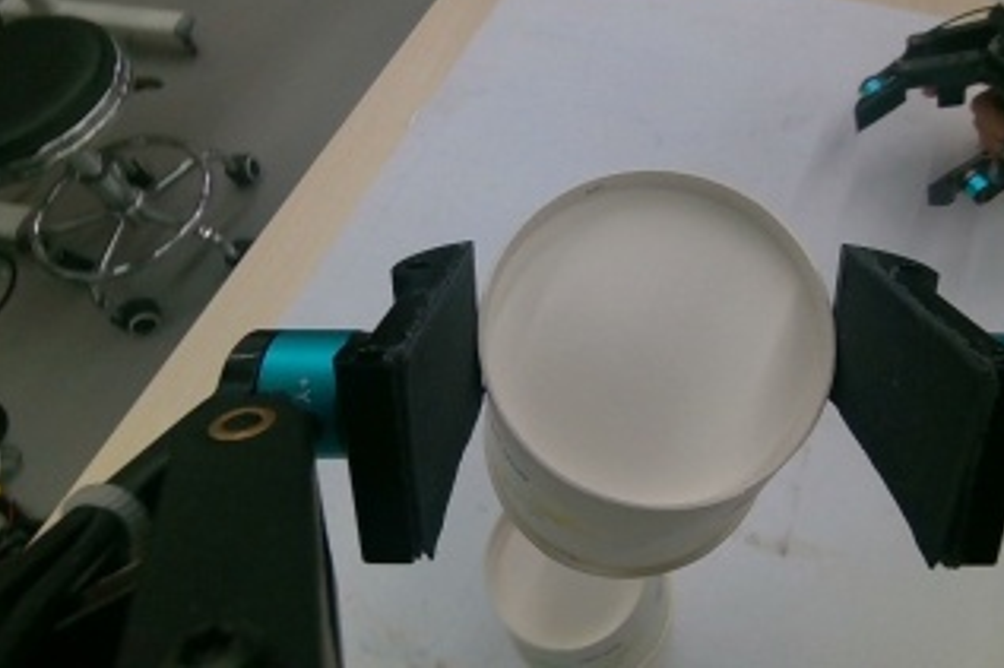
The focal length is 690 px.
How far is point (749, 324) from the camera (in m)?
0.095
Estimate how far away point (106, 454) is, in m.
0.454
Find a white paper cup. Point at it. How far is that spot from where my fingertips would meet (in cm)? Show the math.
Where the fingertips would meet: pixel (654, 333), depth ≈ 11.4 cm
White paper cup: pixel (657, 321), depth ≈ 9.5 cm
Forward = object depth − fingertip depth = 9.5 − 11.4 = -1.9 cm
Right of the fingertips ≈ -0.1 cm
Down from the fingertips ≈ -0.3 cm
Total distance = √(forward² + right² + down²) = √((-1.9)² + (-0.1)² + (-0.3)²) = 1.9 cm
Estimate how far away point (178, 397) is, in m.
0.469
